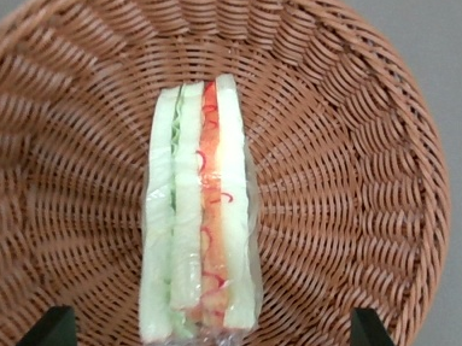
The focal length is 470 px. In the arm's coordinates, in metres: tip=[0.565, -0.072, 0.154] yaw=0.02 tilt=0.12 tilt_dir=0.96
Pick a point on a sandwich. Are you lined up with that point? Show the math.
Sandwich: pixel (198, 226)
Where the gripper would land: (216, 282)
Error right in the picture ≈ -0.008 m
Error up in the picture ≈ 0.022 m
Picture right, in the arm's axes = (cos(yaw), sin(yaw)) = (cos(0.02), sin(0.02)) = (1.000, 0.020)
Picture up, in the arm's axes = (-sin(yaw), cos(yaw)) = (-0.020, 1.000)
Move = error right · picture right + error up · picture up = -0.008 · (1.000, 0.020) + 0.022 · (-0.020, 1.000) = (-0.008, 0.022) m
New position = tip + move = (0.565, -0.072) + (-0.008, 0.022) = (0.557, -0.050) m
Distance to move = √((-0.008)² + 0.022²) = 0.023 m
Lined up (within 0.02 m)? 0.023 ≥ 0.02, so no
